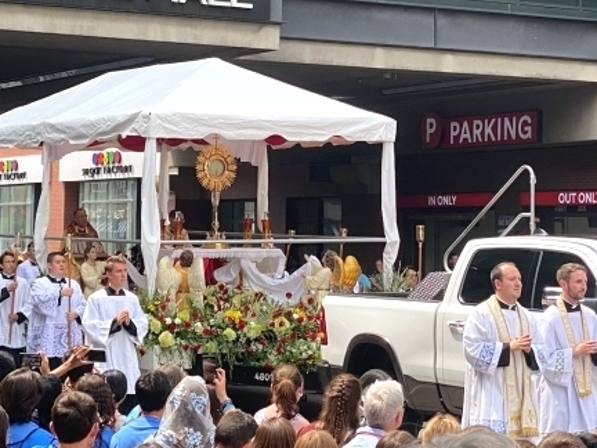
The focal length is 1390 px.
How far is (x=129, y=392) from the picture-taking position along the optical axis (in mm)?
14386

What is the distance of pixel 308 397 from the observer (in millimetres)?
15364

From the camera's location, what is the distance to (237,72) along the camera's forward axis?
1732cm

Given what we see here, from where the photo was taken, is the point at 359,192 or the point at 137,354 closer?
the point at 137,354

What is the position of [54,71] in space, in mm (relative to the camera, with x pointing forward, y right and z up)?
(26337, -4627, 2898)

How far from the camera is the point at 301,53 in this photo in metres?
23.9

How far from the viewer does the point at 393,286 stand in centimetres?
1741

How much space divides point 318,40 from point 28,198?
2175 centimetres

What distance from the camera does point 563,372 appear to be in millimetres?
10500

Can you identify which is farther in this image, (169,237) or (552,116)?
(552,116)

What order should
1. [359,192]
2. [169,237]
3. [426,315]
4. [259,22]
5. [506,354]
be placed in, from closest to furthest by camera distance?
[506,354]
[426,315]
[169,237]
[259,22]
[359,192]

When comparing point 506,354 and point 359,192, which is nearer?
point 506,354

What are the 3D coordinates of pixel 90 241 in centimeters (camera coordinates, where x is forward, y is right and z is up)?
(1845, -276, -23)

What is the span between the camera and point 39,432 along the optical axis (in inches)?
270

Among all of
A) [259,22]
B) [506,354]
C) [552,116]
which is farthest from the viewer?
[552,116]

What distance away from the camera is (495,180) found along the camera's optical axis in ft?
98.0

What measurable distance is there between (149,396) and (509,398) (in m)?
4.32

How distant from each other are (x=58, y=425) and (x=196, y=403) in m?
1.48

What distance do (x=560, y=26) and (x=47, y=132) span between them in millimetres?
12366

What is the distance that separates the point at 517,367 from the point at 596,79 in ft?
54.8

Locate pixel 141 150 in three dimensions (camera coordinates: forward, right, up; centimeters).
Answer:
(1946, -219, 103)

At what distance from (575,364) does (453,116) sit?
19800mm

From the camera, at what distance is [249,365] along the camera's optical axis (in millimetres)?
14914
